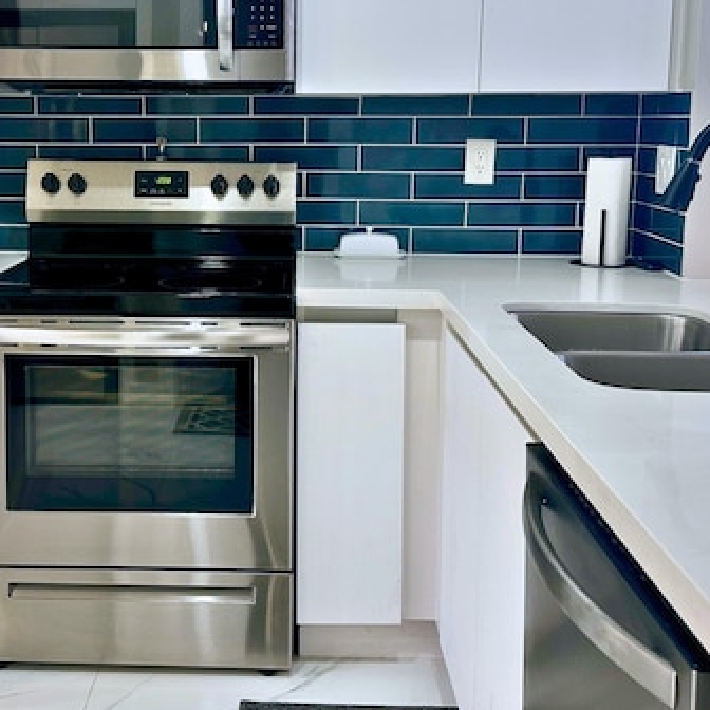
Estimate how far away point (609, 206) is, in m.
2.502
